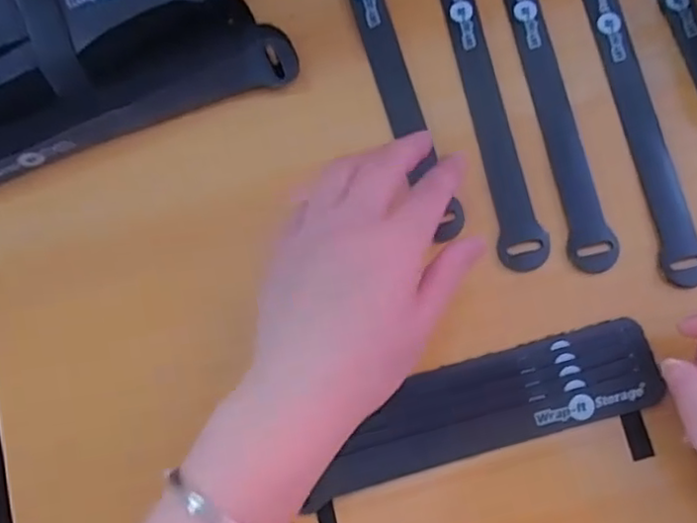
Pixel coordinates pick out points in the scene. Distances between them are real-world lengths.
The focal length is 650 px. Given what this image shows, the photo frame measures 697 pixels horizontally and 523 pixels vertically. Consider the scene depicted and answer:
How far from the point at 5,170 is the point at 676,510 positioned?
45.4 centimetres

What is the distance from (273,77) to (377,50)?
0.06 meters

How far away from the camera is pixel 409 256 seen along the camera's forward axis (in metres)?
0.28

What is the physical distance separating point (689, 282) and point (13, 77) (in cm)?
38.7

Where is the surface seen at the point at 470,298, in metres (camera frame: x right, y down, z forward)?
(0.067, 0.020, 0.341)

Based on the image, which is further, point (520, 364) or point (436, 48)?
point (436, 48)

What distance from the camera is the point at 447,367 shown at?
0.33 meters

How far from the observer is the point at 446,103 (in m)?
0.38

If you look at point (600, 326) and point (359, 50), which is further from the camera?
point (359, 50)

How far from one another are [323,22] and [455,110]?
0.329 ft

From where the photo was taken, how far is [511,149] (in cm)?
36.2

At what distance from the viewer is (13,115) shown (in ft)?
1.32

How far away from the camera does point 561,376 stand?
1.039ft

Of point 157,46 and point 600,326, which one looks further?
point 157,46

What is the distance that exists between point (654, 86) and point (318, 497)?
0.961ft

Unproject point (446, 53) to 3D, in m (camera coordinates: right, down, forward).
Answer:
(0.060, -0.122, 0.387)

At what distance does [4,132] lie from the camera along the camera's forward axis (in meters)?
0.40

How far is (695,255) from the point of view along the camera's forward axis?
32.5cm

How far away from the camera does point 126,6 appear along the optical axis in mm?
386

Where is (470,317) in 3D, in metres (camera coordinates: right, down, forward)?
(0.066, 0.030, 0.338)

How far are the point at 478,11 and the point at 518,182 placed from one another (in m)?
0.11
